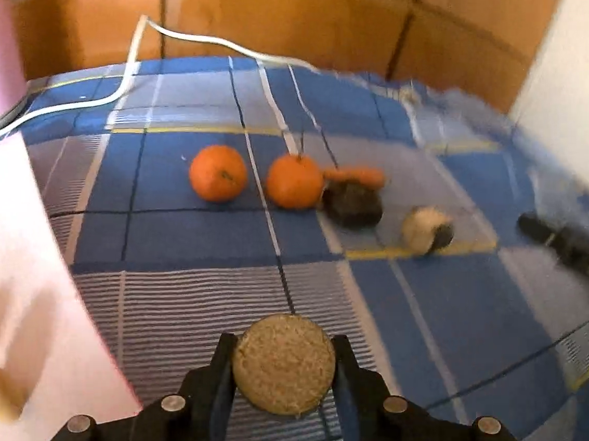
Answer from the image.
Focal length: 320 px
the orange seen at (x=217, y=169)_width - 1.5 inches
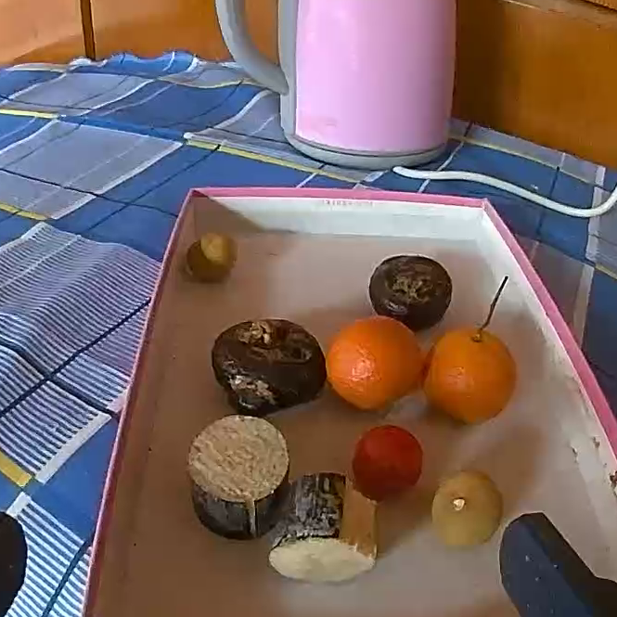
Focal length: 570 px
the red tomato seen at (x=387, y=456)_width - 1.0 inches
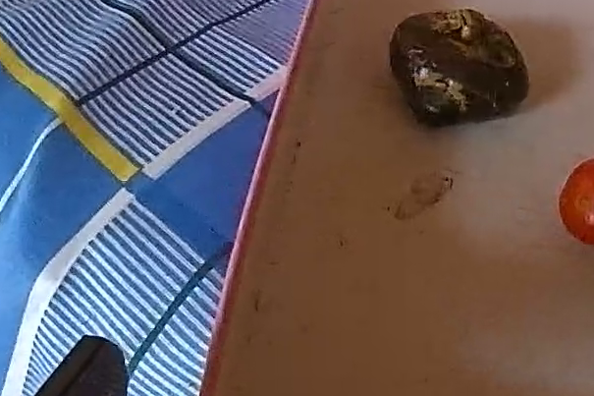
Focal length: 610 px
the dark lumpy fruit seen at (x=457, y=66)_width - 1.8 inches
